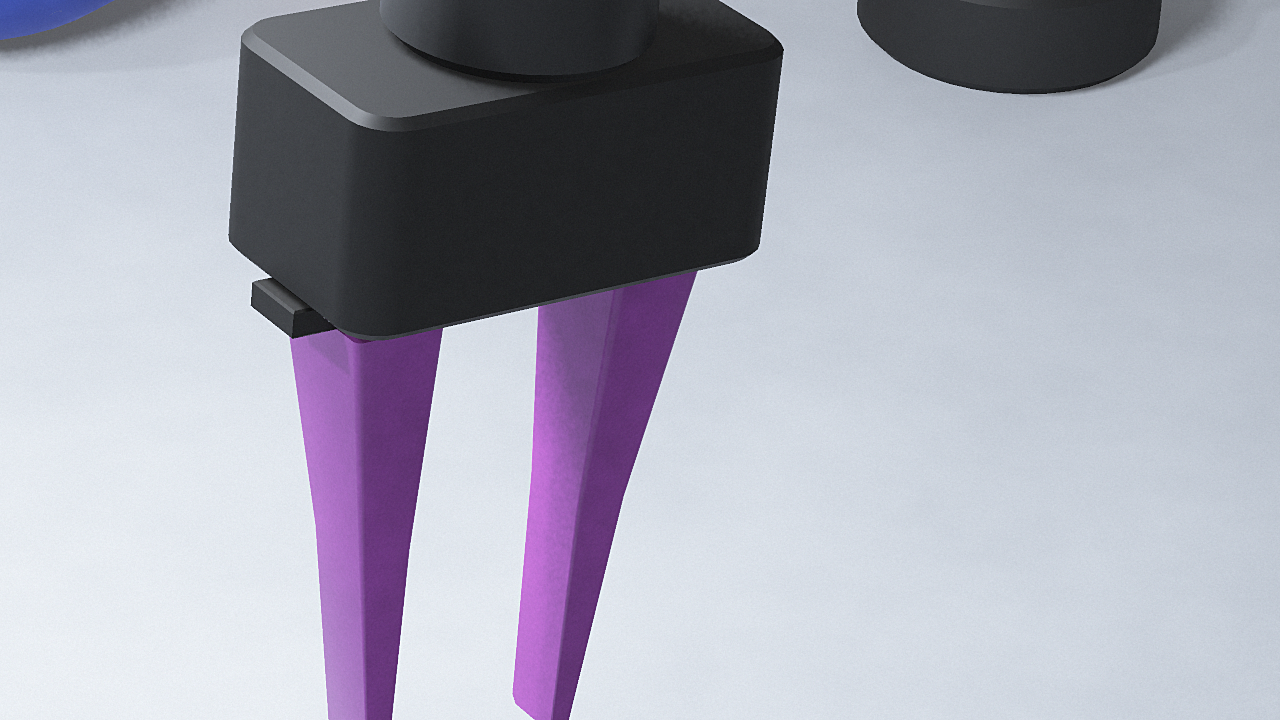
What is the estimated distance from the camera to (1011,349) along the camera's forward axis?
1.25 meters

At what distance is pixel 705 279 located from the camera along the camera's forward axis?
128.0 cm

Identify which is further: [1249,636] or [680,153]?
[1249,636]

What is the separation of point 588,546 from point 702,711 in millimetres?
181

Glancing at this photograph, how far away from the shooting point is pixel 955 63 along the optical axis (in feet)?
4.52

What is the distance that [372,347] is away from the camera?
34.04 inches

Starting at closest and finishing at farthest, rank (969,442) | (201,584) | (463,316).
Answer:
(463,316) → (201,584) → (969,442)

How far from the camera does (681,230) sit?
0.88 meters

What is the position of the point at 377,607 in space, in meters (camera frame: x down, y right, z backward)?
(0.049, -0.052, -0.902)

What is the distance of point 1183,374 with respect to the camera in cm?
124.8

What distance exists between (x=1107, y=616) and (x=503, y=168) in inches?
13.61

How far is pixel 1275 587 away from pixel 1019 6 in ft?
0.88

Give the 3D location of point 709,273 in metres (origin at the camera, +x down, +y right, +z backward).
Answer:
(-0.024, 0.020, -1.283)

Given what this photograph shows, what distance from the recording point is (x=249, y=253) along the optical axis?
0.87 meters

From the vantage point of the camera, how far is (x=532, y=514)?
93.8cm

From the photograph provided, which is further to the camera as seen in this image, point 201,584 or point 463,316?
point 201,584

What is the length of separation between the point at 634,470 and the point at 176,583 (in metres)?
0.13

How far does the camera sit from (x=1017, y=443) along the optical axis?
121.3 cm

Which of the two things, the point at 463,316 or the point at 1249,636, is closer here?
the point at 463,316

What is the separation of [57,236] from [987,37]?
0.29 meters

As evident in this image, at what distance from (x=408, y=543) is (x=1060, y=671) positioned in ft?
0.90

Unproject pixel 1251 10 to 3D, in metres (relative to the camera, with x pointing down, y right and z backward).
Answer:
(-0.111, 0.194, -1.439)

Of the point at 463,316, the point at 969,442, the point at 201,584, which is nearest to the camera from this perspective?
the point at 463,316
